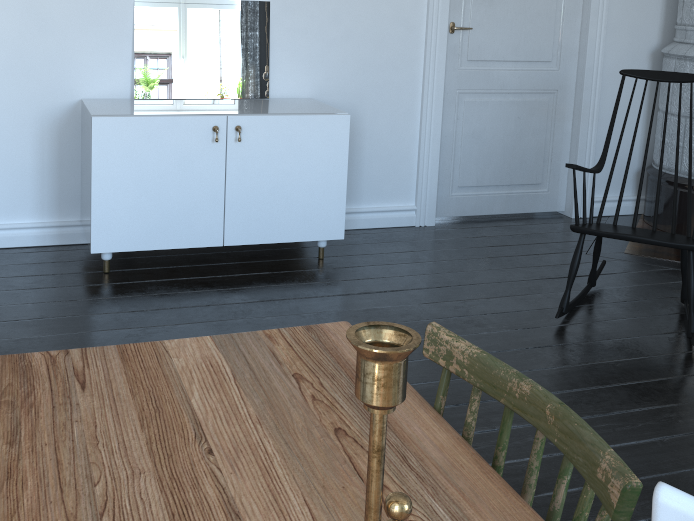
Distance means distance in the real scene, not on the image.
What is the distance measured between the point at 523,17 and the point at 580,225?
176cm

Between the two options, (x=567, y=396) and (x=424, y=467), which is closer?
(x=424, y=467)

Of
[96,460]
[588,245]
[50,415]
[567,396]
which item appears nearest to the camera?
[96,460]

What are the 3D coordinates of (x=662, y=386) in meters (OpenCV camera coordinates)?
(1.10, 0.43, 3.26)

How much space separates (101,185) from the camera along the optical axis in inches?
150

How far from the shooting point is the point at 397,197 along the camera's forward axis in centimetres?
500

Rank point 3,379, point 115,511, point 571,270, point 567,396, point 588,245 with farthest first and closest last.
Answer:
point 588,245, point 571,270, point 567,396, point 3,379, point 115,511

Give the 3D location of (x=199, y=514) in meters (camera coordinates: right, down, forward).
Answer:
(-0.18, 0.30, 1.10)

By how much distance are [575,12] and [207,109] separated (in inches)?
162

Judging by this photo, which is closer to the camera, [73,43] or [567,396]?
[567,396]

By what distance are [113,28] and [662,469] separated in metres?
3.01

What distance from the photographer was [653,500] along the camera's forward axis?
0.98m

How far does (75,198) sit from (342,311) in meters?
1.54

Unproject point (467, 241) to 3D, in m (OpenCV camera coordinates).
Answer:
(0.65, -0.11, 4.84)

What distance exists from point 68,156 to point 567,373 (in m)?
2.52

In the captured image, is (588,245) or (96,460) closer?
(96,460)

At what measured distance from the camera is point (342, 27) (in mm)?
4567

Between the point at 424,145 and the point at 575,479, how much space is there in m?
2.61

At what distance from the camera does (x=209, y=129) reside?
12.8ft

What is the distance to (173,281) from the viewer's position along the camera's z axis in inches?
156

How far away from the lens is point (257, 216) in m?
4.12

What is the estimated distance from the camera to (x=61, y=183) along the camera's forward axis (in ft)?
14.0

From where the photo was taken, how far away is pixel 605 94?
5304 mm
